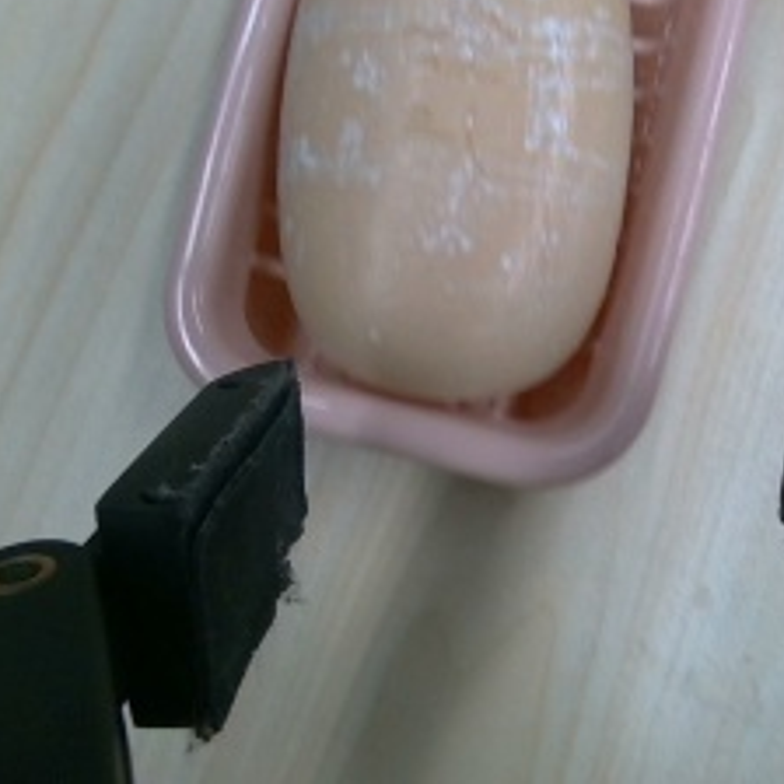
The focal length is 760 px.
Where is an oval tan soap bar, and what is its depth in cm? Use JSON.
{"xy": [456, 117], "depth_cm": 11.6}
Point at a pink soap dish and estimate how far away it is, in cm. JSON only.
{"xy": [544, 435], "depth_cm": 12.8}
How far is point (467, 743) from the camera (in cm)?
15.6
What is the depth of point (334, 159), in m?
0.117
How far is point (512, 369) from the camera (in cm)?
12.3
